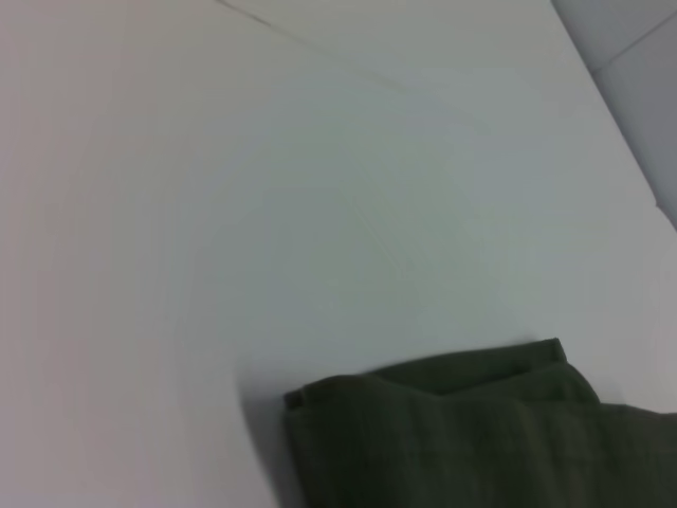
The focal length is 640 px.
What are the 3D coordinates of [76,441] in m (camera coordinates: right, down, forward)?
(-0.064, 0.046, 0.165)

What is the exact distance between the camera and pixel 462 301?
0.327 meters

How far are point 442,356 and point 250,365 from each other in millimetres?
108

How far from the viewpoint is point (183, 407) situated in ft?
0.623

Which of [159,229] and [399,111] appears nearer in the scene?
[159,229]

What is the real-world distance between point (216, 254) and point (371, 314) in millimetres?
77

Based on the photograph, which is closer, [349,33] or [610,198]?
[349,33]

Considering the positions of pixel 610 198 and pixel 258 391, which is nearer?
pixel 258 391

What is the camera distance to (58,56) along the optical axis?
22.5 cm

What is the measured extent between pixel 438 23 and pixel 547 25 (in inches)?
12.46

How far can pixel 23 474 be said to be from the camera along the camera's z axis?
0.152 meters

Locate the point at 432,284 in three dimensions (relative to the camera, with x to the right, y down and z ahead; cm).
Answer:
(4.9, 1.3, 31.6)

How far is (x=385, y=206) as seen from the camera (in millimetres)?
323

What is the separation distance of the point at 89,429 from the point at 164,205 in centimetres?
8.4

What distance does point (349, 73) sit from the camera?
0.368m

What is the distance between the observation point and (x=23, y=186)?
0.191 metres

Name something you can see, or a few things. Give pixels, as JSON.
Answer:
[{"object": "shirt", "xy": [477, 434]}]

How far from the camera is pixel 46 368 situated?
0.168 metres
